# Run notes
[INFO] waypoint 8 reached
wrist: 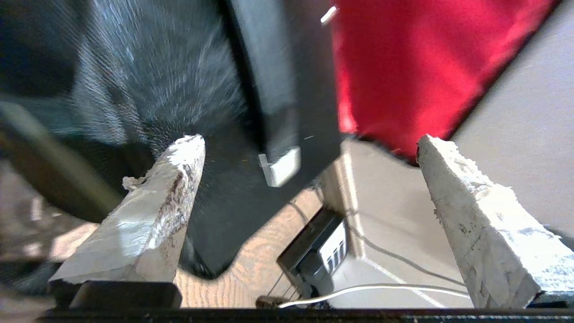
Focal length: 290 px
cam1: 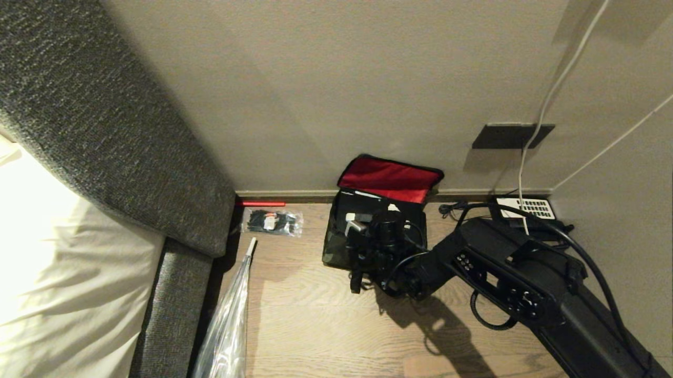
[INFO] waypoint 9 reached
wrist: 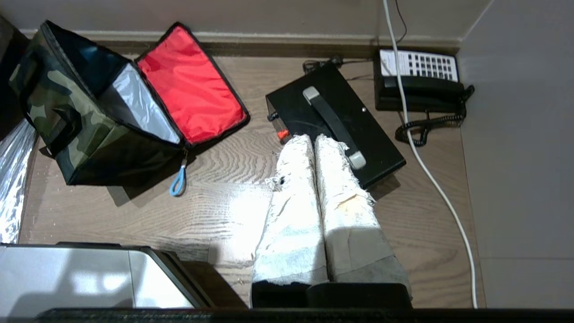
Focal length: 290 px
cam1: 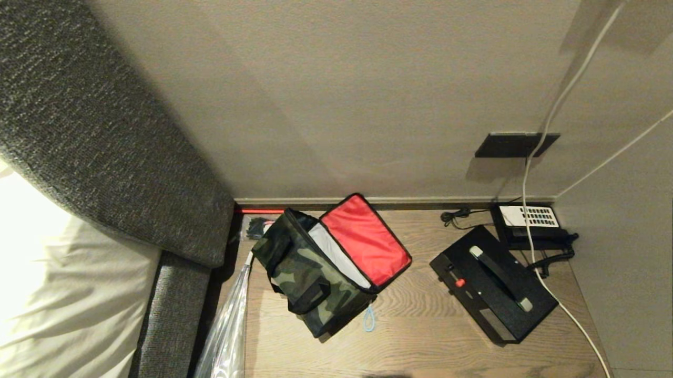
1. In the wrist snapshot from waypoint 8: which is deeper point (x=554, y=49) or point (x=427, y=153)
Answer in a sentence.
Between point (x=554, y=49) and point (x=427, y=153), the one lying at greater depth is point (x=554, y=49).
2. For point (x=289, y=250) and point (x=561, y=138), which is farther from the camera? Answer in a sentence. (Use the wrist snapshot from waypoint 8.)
As for point (x=289, y=250) and point (x=561, y=138), the farther away is point (x=289, y=250).
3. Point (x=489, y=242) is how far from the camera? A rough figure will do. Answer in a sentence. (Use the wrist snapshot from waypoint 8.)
Relative to the camera, point (x=489, y=242) sits at a depth of 8 centimetres.
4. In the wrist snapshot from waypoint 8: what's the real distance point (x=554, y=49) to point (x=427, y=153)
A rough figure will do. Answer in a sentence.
Point (x=427, y=153) lies at a distance from point (x=554, y=49) of about 18 centimetres.
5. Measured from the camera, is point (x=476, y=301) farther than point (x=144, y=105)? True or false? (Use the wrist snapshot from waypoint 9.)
false
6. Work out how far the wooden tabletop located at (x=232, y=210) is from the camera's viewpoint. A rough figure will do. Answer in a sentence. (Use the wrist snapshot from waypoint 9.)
The camera depth at the wooden tabletop located at (x=232, y=210) is 67 centimetres.
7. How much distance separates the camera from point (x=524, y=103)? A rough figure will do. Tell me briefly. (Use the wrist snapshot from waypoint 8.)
Judging by eye, point (x=524, y=103) is 24 centimetres from the camera.
